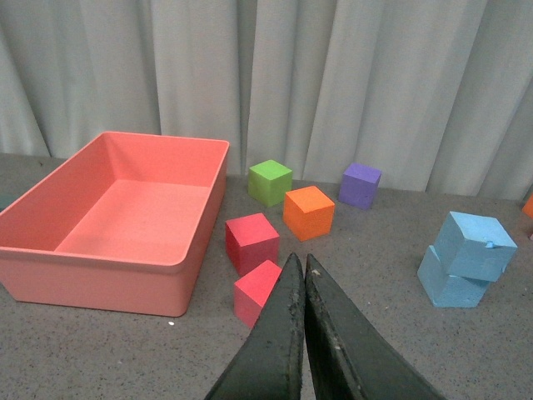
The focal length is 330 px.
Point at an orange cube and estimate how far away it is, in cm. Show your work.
Position in the image: (308, 208)
Edges: (283, 219), (334, 206)
Span in pixels = √((334 - 283)² + (219 - 206)²) = 53 px
True span ≈ 9.2 cm
Distance = focal length × true span / span in pixels = 330 × 9.2 / 53 = 57.3 cm
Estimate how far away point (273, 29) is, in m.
0.550
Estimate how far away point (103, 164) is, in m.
0.624
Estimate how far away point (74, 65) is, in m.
0.650
